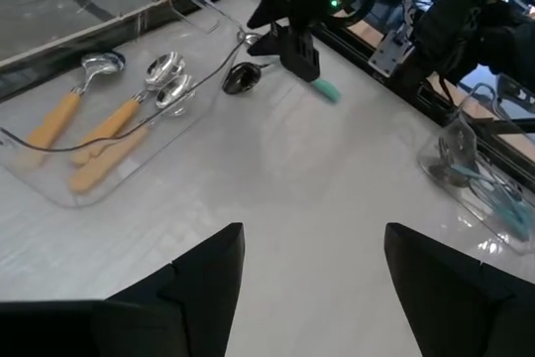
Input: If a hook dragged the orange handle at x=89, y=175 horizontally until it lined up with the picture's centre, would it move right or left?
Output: Right.
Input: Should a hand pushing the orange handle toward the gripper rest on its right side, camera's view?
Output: No.
